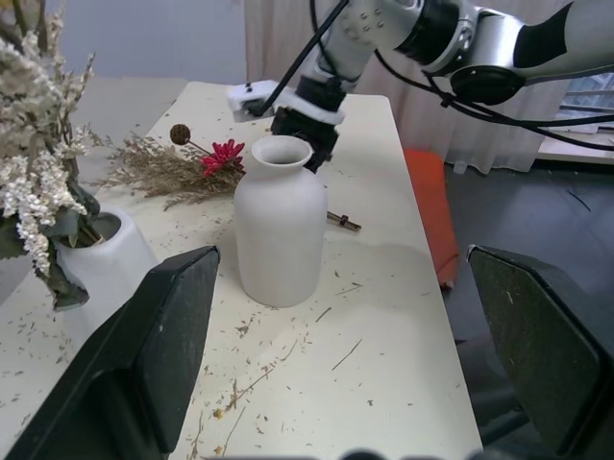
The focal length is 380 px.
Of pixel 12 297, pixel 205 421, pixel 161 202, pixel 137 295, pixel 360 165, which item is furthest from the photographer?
pixel 360 165

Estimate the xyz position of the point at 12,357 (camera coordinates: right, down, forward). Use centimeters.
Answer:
(-22.3, 9.7, 28.2)

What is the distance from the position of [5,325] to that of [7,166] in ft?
0.822

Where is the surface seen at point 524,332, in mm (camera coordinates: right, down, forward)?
(46, 22, 79)

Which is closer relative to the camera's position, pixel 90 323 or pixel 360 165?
pixel 90 323

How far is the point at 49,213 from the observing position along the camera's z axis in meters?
0.135

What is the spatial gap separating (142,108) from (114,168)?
19.6cm

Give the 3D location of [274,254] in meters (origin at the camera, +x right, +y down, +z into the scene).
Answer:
(-0.025, 0.019, 0.290)

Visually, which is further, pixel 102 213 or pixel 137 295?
pixel 102 213

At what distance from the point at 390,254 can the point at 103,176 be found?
0.366 m

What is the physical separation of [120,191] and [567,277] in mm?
470

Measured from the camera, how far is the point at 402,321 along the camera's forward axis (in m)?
0.327

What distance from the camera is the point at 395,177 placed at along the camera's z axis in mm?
510

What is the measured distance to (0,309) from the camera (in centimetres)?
31.4

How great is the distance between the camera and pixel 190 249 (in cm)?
38.2

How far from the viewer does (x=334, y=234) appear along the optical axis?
1.351ft

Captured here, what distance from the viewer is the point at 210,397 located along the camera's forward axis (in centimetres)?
26.8

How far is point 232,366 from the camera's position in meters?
0.287

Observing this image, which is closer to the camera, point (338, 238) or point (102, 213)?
point (102, 213)

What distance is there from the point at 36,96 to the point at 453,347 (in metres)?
0.313

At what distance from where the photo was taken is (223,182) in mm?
441

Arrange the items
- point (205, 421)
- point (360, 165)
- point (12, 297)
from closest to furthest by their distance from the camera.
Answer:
point (205, 421) < point (12, 297) < point (360, 165)

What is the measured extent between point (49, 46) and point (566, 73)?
0.379m
